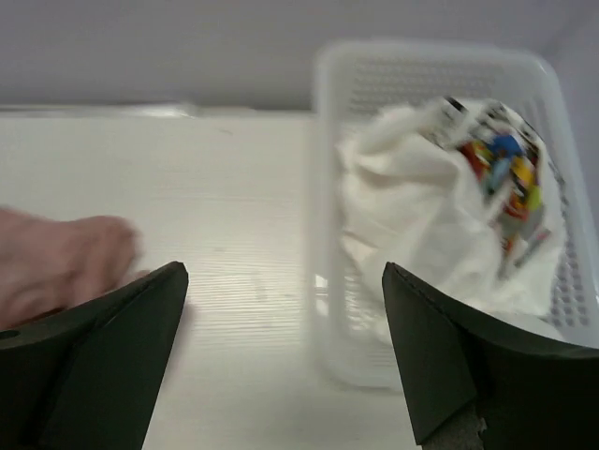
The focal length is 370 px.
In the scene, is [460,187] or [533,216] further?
[533,216]

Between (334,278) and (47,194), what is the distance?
1.123ft

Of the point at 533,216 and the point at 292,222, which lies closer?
the point at 533,216

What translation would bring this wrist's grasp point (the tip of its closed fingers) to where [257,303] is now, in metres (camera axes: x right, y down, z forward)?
(-0.040, 0.063, 0.251)

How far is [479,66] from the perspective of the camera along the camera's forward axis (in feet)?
1.34

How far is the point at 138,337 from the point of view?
0.11m

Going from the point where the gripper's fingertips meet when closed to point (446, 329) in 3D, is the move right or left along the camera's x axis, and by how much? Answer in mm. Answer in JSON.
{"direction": "right", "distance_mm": 41}

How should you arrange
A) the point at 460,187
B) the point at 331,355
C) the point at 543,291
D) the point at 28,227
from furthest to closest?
the point at 28,227
the point at 331,355
the point at 543,291
the point at 460,187

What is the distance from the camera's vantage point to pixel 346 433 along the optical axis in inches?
14.67

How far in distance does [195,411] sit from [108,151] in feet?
1.02

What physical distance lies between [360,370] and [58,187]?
39.5cm

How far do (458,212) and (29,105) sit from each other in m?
0.51

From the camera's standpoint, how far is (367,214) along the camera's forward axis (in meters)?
0.34

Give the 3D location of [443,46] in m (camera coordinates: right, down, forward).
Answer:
(0.155, -0.199, 0.393)

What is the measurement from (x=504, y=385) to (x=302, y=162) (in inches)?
15.69

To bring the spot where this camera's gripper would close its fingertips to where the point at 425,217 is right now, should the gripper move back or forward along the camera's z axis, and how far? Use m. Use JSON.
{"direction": "forward", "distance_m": 0.156}

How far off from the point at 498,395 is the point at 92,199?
45.4 centimetres

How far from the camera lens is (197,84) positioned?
44.6 centimetres

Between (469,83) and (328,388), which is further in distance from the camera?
(469,83)

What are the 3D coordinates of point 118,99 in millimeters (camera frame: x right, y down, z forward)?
(-231, -166, 463)

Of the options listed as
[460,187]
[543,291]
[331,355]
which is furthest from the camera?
[331,355]

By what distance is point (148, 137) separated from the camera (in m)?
0.44

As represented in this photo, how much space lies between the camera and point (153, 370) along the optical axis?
4.57 inches

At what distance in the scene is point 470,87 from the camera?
1.416 ft

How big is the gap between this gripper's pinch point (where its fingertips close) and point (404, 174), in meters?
0.20

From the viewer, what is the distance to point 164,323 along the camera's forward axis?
125 mm

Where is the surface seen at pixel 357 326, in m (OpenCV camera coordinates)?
(0.059, 0.098, 0.373)
